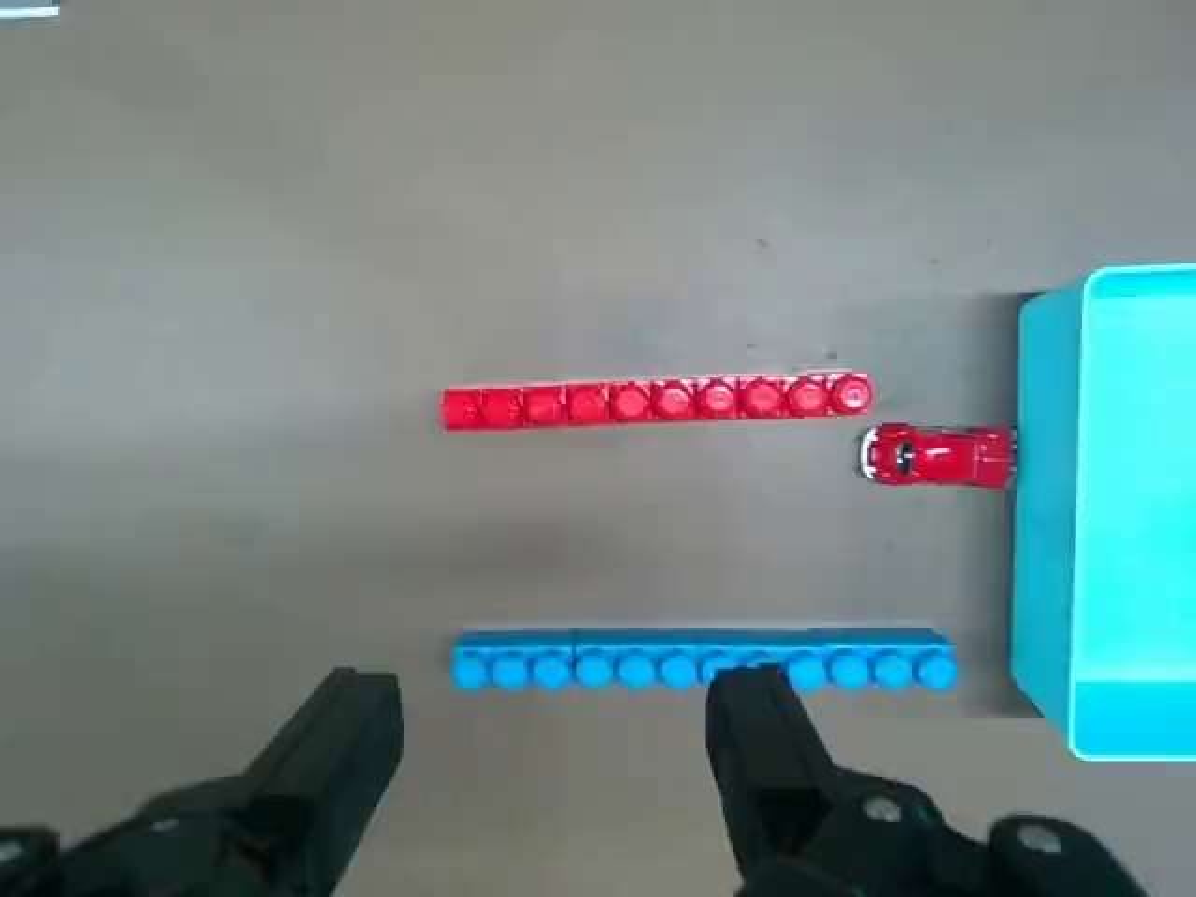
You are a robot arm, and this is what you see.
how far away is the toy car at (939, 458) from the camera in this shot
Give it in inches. 20.9 inches
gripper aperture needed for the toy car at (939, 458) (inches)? 1.6 inches
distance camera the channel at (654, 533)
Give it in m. 0.577 metres
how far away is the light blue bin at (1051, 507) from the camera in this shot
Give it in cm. 49.6 centimetres
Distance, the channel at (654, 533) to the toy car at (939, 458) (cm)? 22.0 centimetres
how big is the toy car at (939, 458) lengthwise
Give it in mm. 108 millimetres
